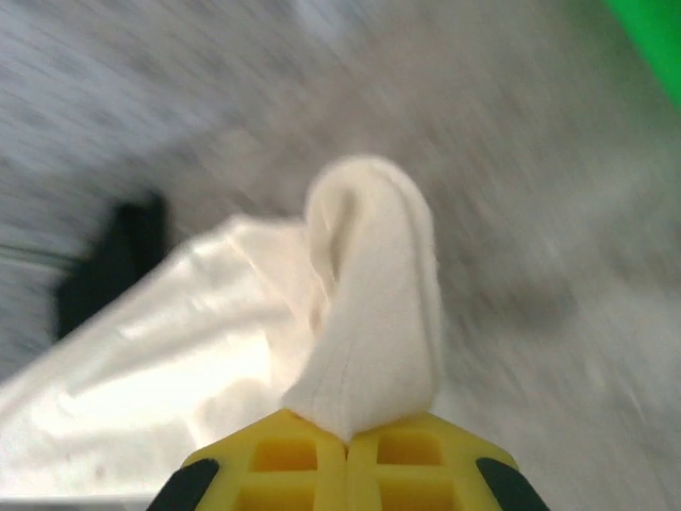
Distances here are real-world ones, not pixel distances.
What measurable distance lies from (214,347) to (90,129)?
427mm

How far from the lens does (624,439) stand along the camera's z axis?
0.26 meters

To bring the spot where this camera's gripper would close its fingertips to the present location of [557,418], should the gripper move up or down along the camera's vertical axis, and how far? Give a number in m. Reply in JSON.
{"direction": "down", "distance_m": 0.079}

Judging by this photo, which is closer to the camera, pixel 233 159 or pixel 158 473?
pixel 158 473

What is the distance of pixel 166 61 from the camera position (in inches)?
20.30

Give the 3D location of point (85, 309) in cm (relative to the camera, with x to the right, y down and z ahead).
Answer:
(-45.6, 9.5, 73.3)

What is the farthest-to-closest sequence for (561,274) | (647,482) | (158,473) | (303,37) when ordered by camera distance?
(303,37) → (158,473) → (561,274) → (647,482)

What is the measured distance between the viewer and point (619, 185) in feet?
0.98

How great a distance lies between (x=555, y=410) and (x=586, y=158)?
190 mm

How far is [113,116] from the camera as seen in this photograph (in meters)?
0.58

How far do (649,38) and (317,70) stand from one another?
41.2 centimetres

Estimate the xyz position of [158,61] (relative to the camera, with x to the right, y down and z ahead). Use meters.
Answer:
(-0.229, -0.243, 0.514)

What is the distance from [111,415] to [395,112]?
1.321ft

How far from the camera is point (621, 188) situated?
297mm

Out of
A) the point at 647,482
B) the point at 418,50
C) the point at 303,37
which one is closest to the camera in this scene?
the point at 647,482

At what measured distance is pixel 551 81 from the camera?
0.35 m

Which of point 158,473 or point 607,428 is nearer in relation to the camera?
point 607,428

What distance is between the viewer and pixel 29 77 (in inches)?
19.86

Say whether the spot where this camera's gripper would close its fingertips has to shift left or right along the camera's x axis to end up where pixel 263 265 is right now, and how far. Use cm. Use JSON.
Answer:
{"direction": "left", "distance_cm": 7.5}

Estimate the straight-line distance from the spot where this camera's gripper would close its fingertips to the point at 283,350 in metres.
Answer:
0.27

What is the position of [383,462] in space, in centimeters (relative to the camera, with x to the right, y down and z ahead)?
(0.7, 3.5, 6.9)

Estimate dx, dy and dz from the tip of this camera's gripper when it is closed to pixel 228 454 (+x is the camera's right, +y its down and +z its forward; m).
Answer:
(-0.019, -0.004, -0.027)

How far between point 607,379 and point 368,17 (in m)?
0.47

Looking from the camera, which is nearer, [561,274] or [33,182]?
[561,274]

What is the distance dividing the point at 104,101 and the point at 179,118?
95mm

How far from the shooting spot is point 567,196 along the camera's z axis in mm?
319

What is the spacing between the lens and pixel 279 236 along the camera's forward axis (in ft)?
1.29
